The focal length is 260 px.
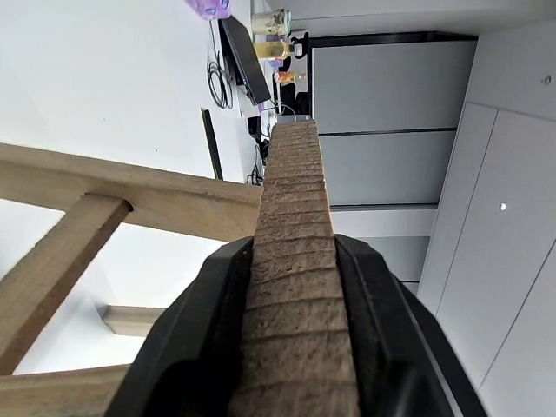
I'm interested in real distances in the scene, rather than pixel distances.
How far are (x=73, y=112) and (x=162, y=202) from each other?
19.6 cm

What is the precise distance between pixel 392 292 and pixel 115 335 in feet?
1.092

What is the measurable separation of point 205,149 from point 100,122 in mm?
287

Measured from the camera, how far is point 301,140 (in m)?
0.163

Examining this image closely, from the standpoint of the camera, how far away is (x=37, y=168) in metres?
0.137

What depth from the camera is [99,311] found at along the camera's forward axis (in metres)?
0.273

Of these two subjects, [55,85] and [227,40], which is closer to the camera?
[55,85]

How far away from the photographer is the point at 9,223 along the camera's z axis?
19.0 centimetres

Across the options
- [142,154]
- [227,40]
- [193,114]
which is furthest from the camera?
[227,40]

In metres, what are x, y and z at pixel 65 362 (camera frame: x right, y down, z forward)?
(-0.197, 0.122, 0.233)

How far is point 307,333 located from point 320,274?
20mm

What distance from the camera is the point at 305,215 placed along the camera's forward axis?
10.5cm

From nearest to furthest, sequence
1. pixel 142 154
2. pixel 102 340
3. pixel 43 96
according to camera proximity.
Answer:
pixel 43 96 < pixel 102 340 < pixel 142 154

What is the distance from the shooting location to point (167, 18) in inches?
16.15

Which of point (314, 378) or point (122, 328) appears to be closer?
point (314, 378)

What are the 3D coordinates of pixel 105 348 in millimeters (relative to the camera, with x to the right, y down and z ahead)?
(-192, 130, 279)

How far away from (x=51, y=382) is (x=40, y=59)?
258mm

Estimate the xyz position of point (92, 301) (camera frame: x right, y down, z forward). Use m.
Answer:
(-0.195, 0.077, 0.265)

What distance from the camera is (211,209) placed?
0.134m

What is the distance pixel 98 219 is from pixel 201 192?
54 mm

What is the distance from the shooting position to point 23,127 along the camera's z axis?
200 millimetres

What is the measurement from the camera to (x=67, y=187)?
5.58 inches

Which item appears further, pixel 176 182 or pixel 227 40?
pixel 227 40
